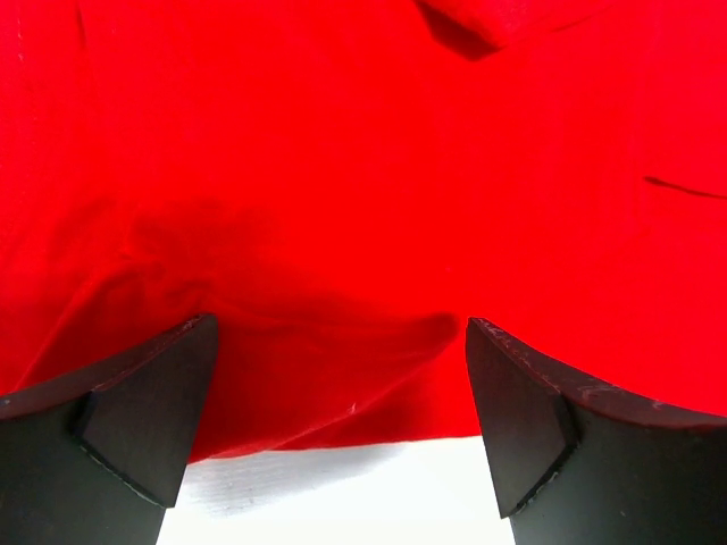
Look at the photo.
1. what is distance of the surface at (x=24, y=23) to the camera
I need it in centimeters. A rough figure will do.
12 centimeters
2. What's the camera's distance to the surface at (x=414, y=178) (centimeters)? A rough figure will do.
16 centimeters
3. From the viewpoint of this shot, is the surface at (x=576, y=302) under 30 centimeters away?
yep
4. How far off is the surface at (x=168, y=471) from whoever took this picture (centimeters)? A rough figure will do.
11 centimeters
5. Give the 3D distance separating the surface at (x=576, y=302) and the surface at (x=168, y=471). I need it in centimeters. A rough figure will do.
17 centimeters
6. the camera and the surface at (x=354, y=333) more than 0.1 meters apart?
yep
